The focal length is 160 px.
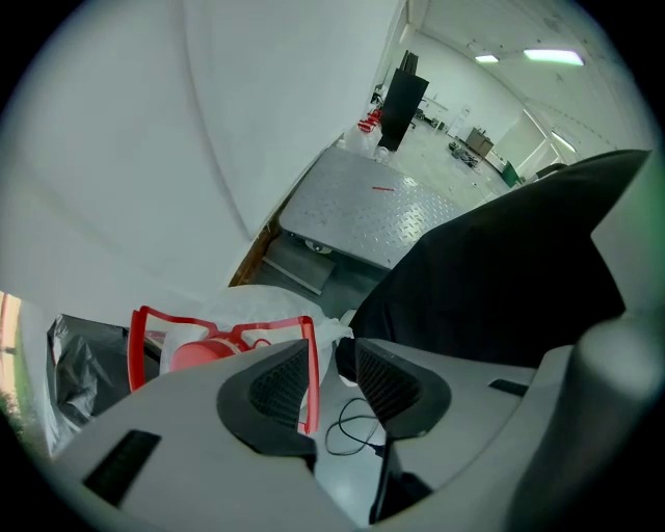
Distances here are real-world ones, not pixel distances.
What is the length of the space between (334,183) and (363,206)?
17.1 cm

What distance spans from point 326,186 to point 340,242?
28.0 cm

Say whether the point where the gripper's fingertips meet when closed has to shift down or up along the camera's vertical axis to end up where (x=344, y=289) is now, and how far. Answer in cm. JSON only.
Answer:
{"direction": "down", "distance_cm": 5.7}

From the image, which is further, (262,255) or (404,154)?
(404,154)

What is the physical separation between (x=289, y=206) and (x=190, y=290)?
1.438ft

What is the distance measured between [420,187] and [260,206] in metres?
0.845

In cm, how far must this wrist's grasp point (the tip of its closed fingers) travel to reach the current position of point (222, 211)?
42.5

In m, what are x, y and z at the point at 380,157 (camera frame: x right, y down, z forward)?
(0.398, -0.858, 1.082)

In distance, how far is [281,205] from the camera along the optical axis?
0.625 m

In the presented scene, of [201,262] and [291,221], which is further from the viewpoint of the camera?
[291,221]

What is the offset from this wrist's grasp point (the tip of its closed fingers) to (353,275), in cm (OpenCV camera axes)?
(9.6, -0.1, 60.0)

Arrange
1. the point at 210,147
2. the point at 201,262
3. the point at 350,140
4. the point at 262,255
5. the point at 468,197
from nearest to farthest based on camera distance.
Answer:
the point at 210,147 < the point at 201,262 < the point at 262,255 < the point at 350,140 < the point at 468,197

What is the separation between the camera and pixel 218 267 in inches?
16.36

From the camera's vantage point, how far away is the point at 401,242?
59.8 cm

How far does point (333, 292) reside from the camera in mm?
670

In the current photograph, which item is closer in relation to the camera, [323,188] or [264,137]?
[264,137]

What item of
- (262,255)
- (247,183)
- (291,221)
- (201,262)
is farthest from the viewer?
(262,255)

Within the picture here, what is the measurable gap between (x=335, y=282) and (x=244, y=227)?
0.421 m

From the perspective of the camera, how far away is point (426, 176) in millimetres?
1789

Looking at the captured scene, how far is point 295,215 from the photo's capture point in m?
0.567

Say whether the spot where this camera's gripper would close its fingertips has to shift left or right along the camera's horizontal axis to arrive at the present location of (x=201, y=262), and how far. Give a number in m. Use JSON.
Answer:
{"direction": "left", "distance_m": 0.347}

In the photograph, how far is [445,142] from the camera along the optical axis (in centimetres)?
296.6

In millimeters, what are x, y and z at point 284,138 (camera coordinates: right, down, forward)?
(-158, -425, 434)

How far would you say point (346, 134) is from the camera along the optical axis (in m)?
1.017

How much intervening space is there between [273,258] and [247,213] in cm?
24.2

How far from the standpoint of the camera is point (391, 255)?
22.47 inches

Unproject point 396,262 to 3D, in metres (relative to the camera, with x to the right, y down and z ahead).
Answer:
(0.246, -0.008, 0.564)
